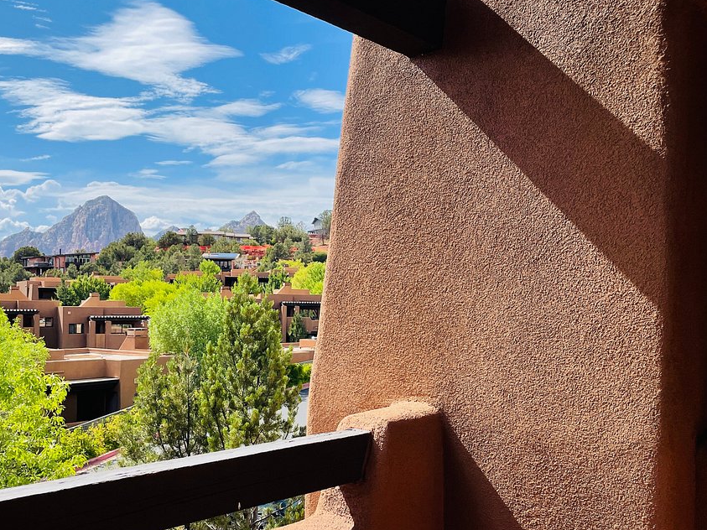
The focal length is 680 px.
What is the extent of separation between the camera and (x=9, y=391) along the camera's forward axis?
13.4 metres

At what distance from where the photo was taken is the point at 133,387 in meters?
24.9

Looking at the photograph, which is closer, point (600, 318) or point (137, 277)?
point (600, 318)

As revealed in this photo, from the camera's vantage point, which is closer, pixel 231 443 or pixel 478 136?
pixel 478 136

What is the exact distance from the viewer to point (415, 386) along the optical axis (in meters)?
2.34

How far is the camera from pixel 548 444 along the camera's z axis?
2.02 m

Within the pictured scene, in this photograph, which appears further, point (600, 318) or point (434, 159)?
point (434, 159)

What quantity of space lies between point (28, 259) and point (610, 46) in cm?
8144

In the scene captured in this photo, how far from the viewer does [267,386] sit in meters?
17.3

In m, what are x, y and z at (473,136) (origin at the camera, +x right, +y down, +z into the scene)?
(0.39, -0.42, 2.28)

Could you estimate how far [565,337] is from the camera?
2.01 metres

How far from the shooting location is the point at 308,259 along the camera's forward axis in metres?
68.8

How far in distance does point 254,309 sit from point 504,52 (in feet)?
54.2

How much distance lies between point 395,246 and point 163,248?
76547 mm

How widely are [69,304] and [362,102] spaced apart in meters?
47.8

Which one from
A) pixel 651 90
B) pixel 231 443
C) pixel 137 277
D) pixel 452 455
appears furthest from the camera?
pixel 137 277

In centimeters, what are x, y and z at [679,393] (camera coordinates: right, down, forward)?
(88, 35, 186)

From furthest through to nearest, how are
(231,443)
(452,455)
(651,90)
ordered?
(231,443) > (452,455) > (651,90)

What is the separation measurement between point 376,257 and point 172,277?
55.1 meters

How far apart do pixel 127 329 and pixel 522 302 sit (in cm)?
3455

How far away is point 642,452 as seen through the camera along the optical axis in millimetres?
1827

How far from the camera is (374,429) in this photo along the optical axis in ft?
6.72

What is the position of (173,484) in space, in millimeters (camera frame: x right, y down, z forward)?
(-405, 492, 1486)
